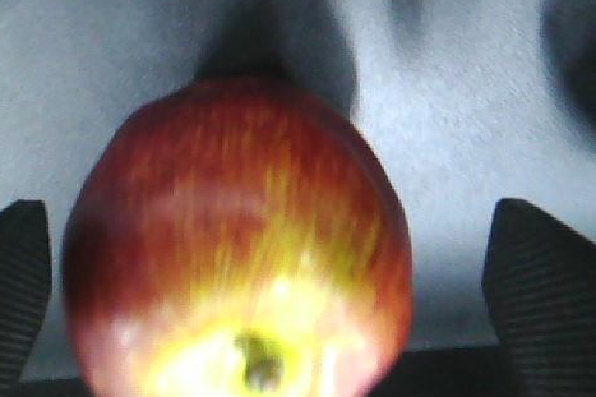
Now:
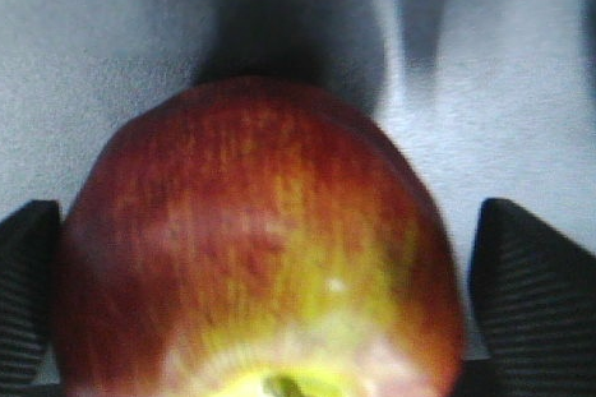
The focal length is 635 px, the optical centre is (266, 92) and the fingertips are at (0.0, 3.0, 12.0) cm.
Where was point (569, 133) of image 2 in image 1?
[533, 128]
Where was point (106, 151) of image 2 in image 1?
[124, 129]
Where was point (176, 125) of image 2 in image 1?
[188, 114]
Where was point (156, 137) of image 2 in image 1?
[170, 122]
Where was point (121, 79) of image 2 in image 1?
[134, 83]
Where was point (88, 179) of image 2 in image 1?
[107, 152]
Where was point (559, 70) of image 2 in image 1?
[522, 71]
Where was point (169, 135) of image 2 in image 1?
[181, 122]
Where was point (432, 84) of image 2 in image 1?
[410, 85]
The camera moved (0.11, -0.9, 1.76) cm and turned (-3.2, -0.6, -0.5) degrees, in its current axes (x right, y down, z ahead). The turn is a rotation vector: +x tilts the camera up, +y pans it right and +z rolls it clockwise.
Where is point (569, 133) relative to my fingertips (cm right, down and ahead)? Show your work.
Same point in image 1: (533, 128)
Lens distortion: small
With the camera's turn undone = (533, 128) rotated by (3.2, 0.6, 0.5) degrees = (540, 95)
Parallax in y = 95 - 133 = -38 px
Pixels from centre = 95 - 92 = 3 px
Depth = (focal length * move down - pixels from centre * move ahead) / parallax = (635 * (-0.9) - 3 * 1.76) / (-38) = (-571.5 - 5.28) / (-38) = -576.78 / (-38) = 15.2 cm
Right of the camera = (x - centre x) * depth / focal length = (569 - 266) * 15.2 / 635 = 7.3 cm
Down from the camera = (y - centre y) * depth / focal length = (133 - 92) * 15.2 / 635 = 1.0 cm
From the fingertips = (right, down, depth) - fingertips = (7.3, 1.0, 15.2) - (0.0, 3.0, 12.0) = (7.3, -2.0, 3.2) cm
Would the fingertips close on that exact spot? no
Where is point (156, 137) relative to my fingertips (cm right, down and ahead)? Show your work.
Same point in image 1: (170, 122)
Lens distortion: small
With the camera's turn undone = (170, 122) rotated by (3.2, 0.6, 0.5) degrees = (177, 86)
Parallax in y = 86 - 137 = -51 px
Pixels from centre = 86 - 92 = -6 px
Depth = (focal length * move down - pixels from centre * move ahead) / parallax = (635 * (-0.9) - (-6) * 1.76) / (-51) = (-571.5 - (-10.56)) / (-51) = -560.94 / (-51) = 11.0 cm
Right of the camera = (x - centre x) * depth / focal length = (156 - 266) * 11.0 / 635 = -1.9 cm
Down from the camera = (y - centre y) * depth / focal length = (137 - 92) * 11.0 / 635 = 0.8 cm
From the fingertips = (right, down, depth) - fingertips = (-1.9, 0.8, 11.0) - (0.0, 3.0, 12.0) = (-1.9, -2.2, -1.0) cm
Would the fingertips close on that exact spot? no
